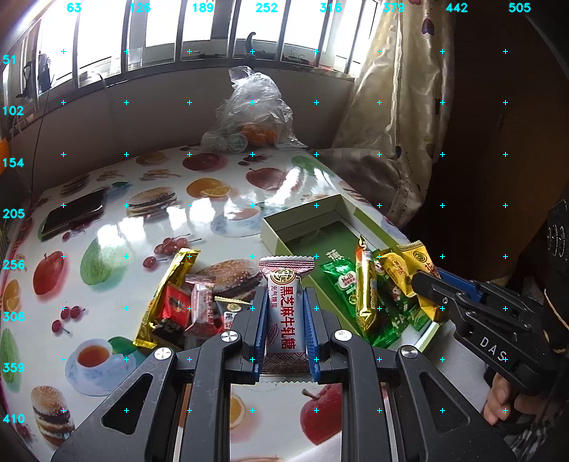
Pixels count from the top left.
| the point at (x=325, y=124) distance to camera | 68.7 cm |
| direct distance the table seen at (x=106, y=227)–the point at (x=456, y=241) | 112.7 cm |
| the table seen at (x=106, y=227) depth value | 26.7 cm |
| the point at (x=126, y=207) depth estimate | 30.5 cm |
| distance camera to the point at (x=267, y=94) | 38.8 cm |
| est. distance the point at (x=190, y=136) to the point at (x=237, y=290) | 46.3 cm |
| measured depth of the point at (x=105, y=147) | 38.1 cm |
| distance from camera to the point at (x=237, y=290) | 24.1 cm |
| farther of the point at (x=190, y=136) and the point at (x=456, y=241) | the point at (x=456, y=241) |
